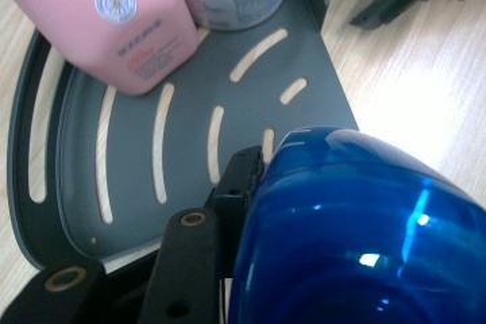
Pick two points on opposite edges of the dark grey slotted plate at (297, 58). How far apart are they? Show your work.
Real span ≈ 21.3 cm
Edges: (56, 177), (335, 75)
Span in the image = √((335 - 56)² + (177 - 75)²) = 297 px
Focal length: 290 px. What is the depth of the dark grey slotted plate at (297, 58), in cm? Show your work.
Distance = focal length × real span / span in the image = 290 × 21.3 / 297 = 20.8 cm
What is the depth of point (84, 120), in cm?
21.0
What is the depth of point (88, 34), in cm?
13.4
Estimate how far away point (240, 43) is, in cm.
21.9
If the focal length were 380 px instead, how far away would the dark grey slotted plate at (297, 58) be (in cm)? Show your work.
Distance = focal length × real span / span in the image = 380 × 21.3 / 297 = 27.3 cm
